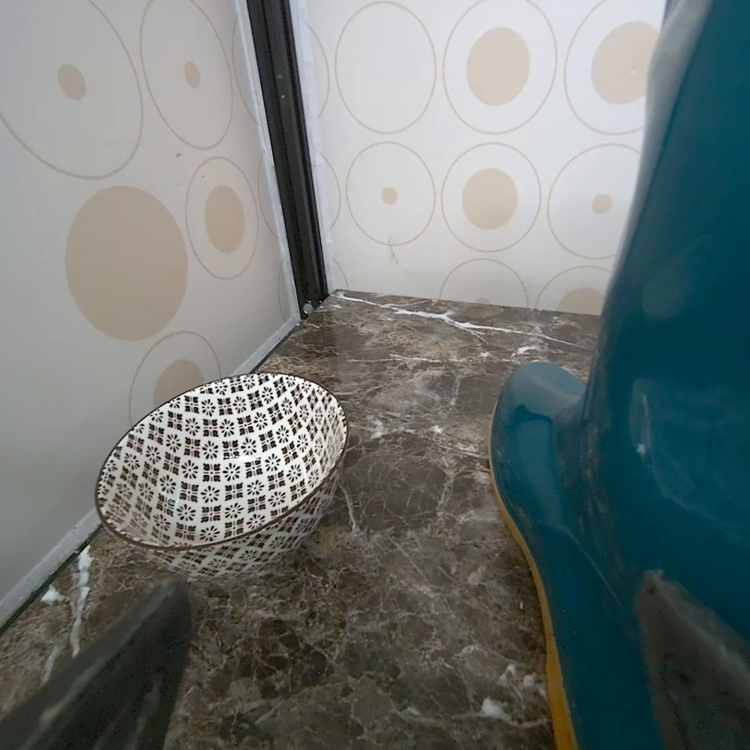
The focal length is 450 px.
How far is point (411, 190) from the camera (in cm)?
49.0
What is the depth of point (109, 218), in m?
0.310
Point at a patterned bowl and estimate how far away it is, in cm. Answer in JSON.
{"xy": [217, 477], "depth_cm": 26.8}
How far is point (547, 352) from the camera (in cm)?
40.1
